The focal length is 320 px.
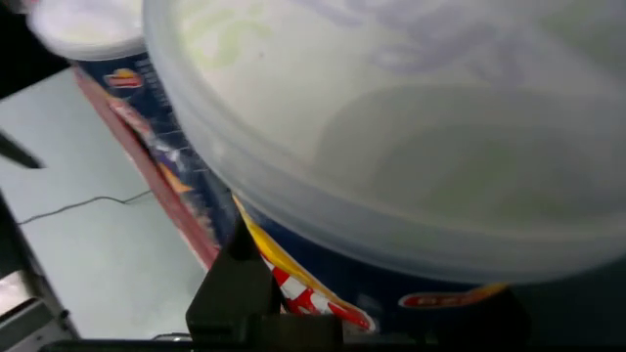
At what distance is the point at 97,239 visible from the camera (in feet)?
4.173

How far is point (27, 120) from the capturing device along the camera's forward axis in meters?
1.580

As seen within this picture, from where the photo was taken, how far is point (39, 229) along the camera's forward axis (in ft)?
4.337

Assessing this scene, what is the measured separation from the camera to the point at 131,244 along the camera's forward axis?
1.240 m

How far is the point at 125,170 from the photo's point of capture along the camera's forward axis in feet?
4.561

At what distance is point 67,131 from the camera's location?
1.525m

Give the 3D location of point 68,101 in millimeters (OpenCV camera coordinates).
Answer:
(-1225, -379, 1617)

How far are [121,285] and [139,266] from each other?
84 mm

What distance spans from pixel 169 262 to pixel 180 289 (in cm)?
11.4

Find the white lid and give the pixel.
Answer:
[411, 127]

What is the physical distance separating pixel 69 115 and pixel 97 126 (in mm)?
184

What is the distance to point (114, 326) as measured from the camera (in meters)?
1.111

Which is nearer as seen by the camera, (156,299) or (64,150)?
(156,299)

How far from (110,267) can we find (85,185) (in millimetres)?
406

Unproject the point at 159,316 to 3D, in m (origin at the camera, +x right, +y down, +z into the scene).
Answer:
(-0.525, 0.488, 1.112)

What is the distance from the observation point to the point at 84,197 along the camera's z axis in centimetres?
134.9
